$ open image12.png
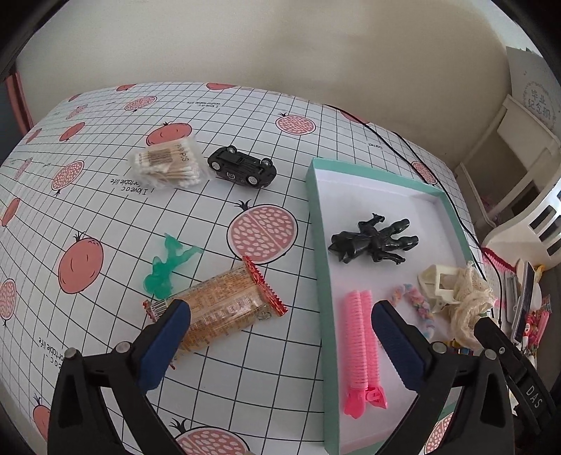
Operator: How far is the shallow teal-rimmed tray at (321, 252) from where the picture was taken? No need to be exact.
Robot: 182 millimetres.
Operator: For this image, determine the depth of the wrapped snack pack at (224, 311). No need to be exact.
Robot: 141 millimetres.
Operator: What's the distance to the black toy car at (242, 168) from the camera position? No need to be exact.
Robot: 210 millimetres.
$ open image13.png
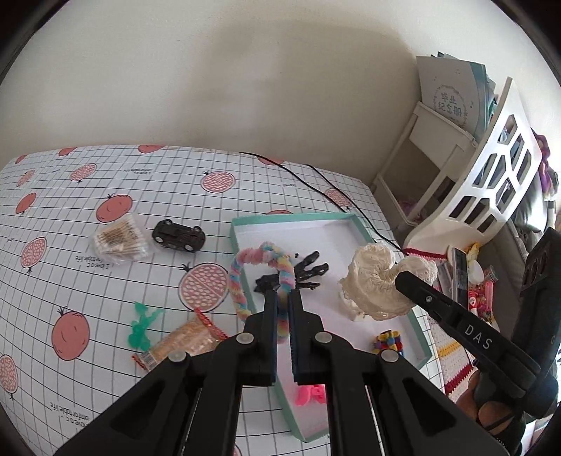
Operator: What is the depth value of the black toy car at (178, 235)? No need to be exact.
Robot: 258 millimetres.
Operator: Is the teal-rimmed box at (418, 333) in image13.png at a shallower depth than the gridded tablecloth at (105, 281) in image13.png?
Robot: No.
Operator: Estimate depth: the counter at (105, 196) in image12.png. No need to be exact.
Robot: 191 millimetres.
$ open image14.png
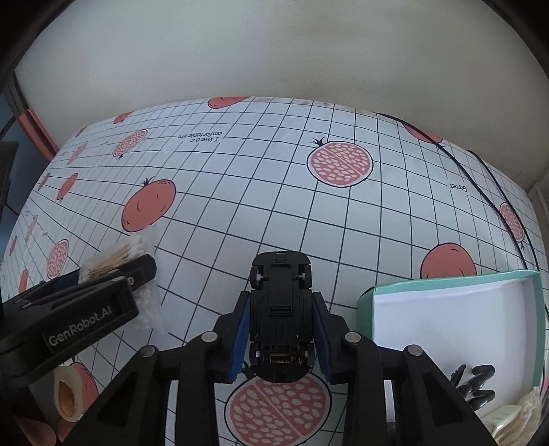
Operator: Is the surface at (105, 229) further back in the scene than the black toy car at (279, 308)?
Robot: Yes.
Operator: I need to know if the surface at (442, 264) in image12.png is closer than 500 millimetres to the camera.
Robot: Yes.
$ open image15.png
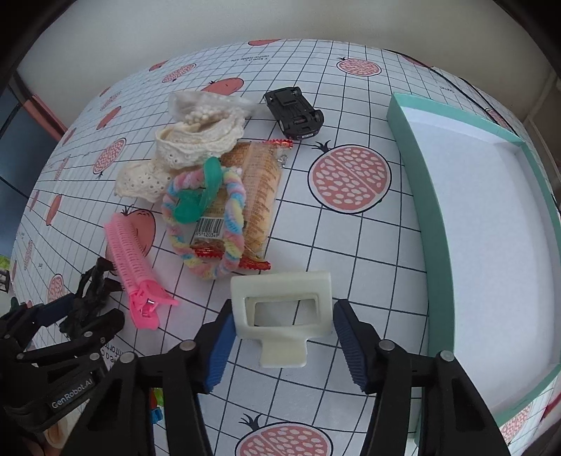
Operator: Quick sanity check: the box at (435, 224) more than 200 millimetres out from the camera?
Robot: No.
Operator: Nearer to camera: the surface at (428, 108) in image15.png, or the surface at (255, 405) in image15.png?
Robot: The surface at (255, 405) in image15.png.
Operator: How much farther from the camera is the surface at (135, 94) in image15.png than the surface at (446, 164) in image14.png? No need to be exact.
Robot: 95 millimetres.
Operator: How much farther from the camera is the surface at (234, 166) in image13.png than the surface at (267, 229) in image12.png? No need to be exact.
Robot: 221 millimetres.
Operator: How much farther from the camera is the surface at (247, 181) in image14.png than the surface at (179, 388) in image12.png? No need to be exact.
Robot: 59 millimetres.
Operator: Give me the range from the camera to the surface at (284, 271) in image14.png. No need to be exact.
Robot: 113 millimetres.
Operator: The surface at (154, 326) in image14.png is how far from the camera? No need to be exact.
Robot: 122 millimetres.
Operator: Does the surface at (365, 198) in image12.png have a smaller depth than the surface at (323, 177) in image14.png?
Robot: No.
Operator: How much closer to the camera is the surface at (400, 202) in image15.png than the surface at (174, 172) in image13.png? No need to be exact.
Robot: 227 millimetres.
